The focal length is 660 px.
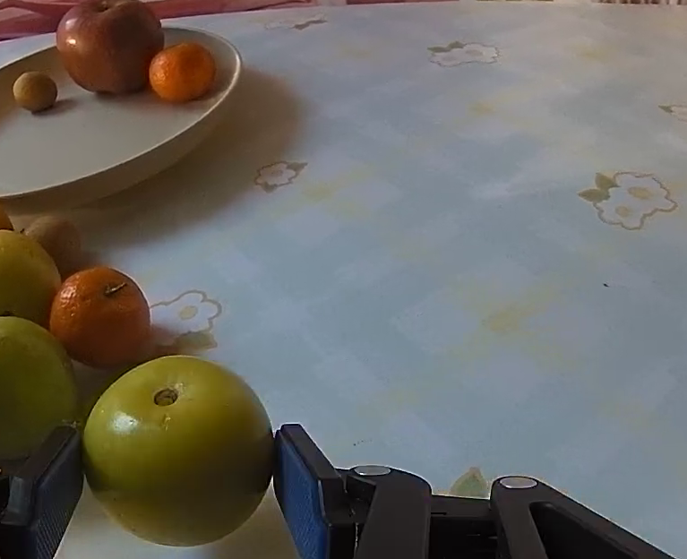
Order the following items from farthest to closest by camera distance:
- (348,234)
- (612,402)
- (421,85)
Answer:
1. (421,85)
2. (348,234)
3. (612,402)

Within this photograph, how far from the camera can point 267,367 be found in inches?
8.70

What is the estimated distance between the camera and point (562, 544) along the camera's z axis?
85 millimetres

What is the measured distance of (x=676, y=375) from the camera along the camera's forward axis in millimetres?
203

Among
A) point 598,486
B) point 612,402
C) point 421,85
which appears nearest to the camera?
point 598,486

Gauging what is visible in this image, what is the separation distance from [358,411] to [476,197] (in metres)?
0.120

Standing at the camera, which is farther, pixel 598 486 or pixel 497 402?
pixel 497 402

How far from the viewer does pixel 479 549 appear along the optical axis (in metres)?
0.093

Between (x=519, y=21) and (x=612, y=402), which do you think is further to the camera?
(x=519, y=21)

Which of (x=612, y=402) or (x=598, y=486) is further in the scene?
(x=612, y=402)

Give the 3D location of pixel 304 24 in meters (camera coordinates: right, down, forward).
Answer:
(-0.021, -0.182, 0.457)

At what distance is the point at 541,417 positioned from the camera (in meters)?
0.197

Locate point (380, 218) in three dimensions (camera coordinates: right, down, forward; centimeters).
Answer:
(1.6, -2.5, 27.7)

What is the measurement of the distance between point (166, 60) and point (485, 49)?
19.7 centimetres

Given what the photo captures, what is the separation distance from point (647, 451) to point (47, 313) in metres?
0.203

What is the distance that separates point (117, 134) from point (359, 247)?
0.536 ft

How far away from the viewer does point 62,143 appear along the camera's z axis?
342 mm

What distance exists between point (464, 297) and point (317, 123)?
14.7cm

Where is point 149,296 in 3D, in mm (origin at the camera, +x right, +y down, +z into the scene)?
(-75, 6, 251)

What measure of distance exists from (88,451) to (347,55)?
33.7cm

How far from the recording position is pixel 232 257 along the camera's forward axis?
0.266m

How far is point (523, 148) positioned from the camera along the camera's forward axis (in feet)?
1.017

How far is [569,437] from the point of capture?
191 mm
